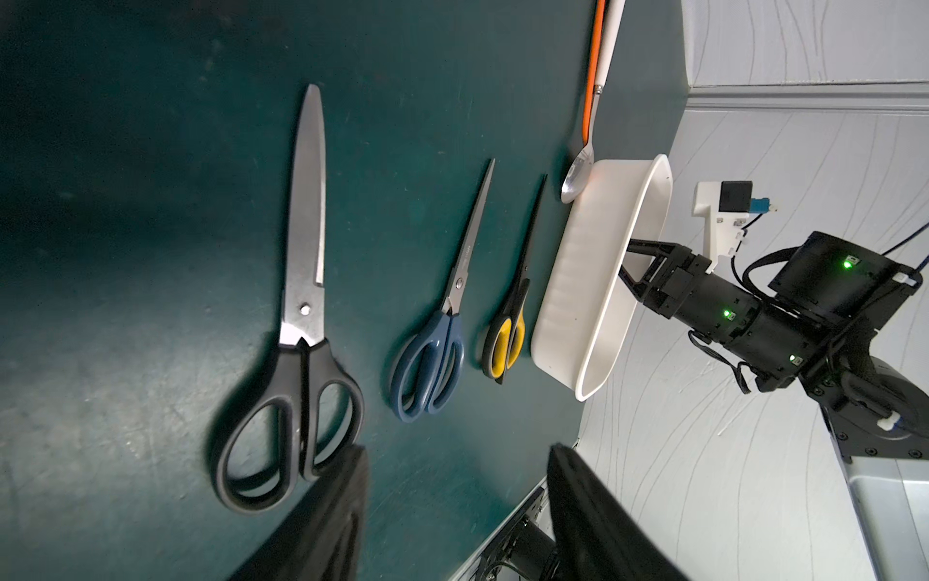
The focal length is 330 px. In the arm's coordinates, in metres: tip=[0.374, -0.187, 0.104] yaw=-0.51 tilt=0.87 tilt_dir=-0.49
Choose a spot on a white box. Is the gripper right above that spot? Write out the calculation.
White box: at (577, 282)
Spot straight below the gripper: (315, 347)
Offset right in the image ≈ 0.242 m
Offset up in the image ≈ -0.052 m (measured parallel to the ground, though from here the point appears above the landing spot)
Image right, in the arm's axes = (cos(yaw), sin(yaw)) = (cos(-0.51), sin(-0.51)) = (0.873, -0.488)
Image up, in the arm's axes = (-sin(yaw), cos(yaw)) = (0.488, 0.873)
Move = offset right · image right + offset up · image up = 0.242 · (0.873, -0.488) + (-0.052) · (0.488, 0.873) = (0.186, -0.163) m
New position = tip + move = (0.374, -0.187) + (0.186, -0.163) = (0.560, -0.350) m
Distance to move = √(0.186² + (-0.163)²) = 0.247 m
Lined up (within 0.02 m)? 0.247 ≥ 0.02, so no
